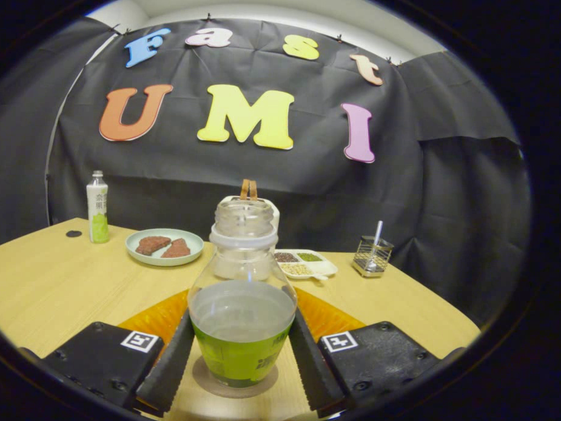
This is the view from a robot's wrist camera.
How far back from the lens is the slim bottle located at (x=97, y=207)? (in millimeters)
328 millimeters
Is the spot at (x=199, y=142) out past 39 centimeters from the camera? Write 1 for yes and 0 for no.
1
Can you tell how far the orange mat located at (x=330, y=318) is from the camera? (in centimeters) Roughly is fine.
10 centimeters
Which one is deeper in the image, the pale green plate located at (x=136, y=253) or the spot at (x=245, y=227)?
the pale green plate located at (x=136, y=253)
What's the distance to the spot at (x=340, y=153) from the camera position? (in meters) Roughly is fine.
0.69 meters
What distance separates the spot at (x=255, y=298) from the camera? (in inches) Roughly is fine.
4 inches
